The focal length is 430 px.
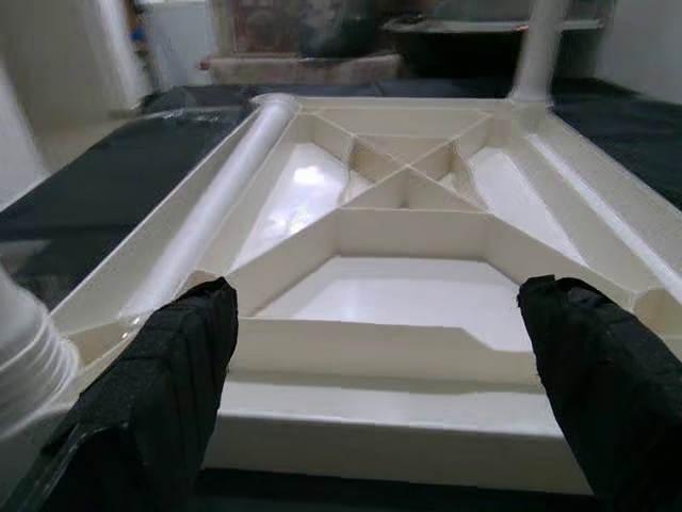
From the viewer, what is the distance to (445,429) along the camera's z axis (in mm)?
135

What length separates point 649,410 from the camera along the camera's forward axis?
6.2 cm

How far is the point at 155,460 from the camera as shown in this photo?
0.065m

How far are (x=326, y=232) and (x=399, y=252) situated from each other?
0.157 ft

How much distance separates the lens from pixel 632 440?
0.065 m

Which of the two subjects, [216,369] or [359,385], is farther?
[359,385]

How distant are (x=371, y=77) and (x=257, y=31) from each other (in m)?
0.293

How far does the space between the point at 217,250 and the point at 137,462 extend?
0.193 metres

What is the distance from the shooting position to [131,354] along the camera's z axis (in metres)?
0.071

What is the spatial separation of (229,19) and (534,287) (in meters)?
1.108

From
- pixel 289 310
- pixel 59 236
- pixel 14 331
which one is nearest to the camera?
pixel 14 331

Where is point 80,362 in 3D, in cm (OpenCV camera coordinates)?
(-9.4, 4.0, 15.4)

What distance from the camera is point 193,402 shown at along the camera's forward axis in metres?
0.078

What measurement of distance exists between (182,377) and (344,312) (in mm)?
155

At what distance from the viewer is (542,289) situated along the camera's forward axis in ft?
0.308

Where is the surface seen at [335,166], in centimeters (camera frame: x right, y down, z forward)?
(-0.7, -7.7, 39.7)

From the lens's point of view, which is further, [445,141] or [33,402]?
[445,141]

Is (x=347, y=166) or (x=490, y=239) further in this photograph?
(x=347, y=166)

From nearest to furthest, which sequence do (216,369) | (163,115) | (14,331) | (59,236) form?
1. (216,369)
2. (14,331)
3. (59,236)
4. (163,115)

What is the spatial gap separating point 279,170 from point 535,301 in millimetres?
315

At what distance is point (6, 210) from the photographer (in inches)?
14.17

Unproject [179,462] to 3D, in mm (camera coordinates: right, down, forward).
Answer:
(-27, 35, 72)

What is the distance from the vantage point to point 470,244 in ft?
0.867
